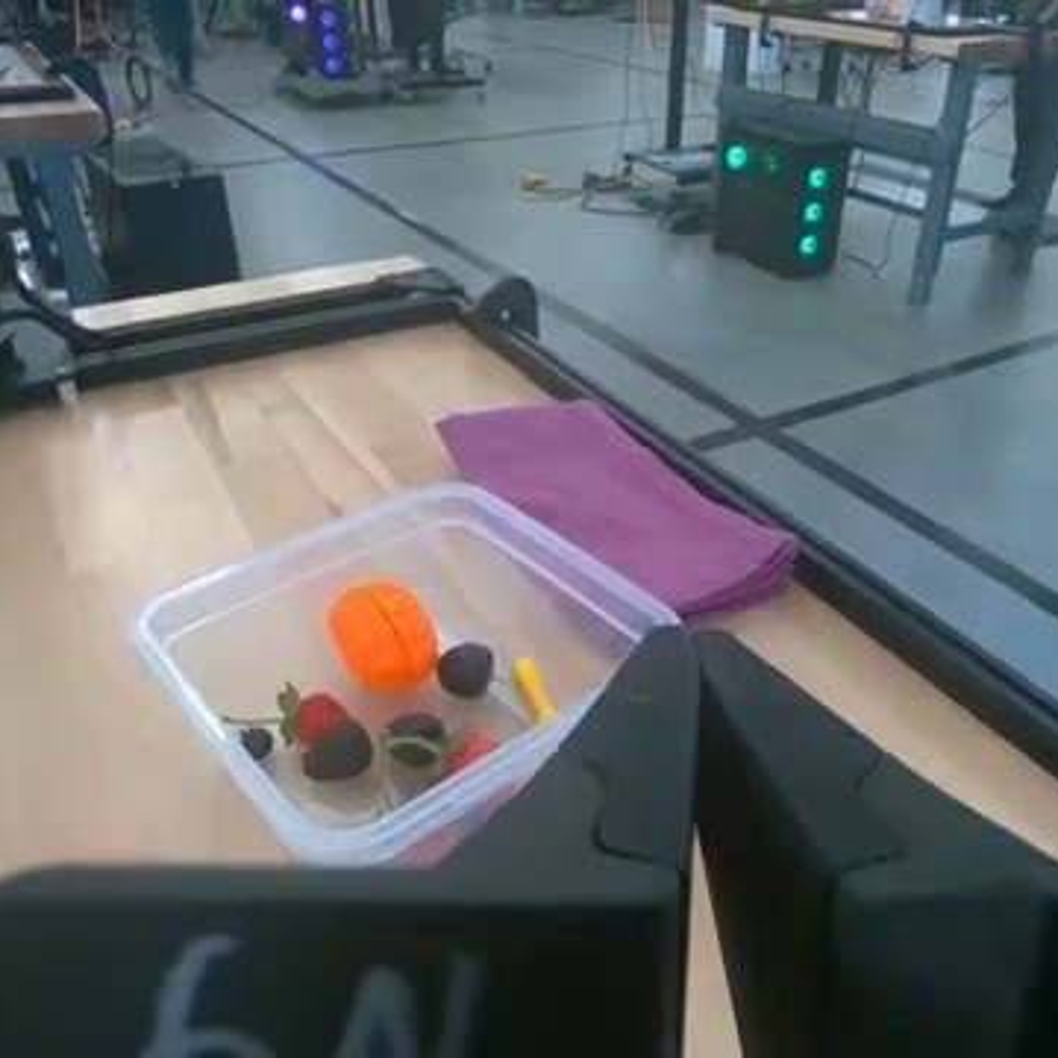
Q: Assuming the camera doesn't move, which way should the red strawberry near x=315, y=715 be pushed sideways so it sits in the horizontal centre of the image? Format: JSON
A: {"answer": "right"}
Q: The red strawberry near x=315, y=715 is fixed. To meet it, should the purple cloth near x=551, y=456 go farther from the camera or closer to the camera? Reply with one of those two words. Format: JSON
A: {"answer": "closer"}
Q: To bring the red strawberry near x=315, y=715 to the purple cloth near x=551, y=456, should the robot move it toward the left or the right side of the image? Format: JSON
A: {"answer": "right"}
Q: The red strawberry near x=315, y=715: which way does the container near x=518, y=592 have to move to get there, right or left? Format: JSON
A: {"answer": "left"}
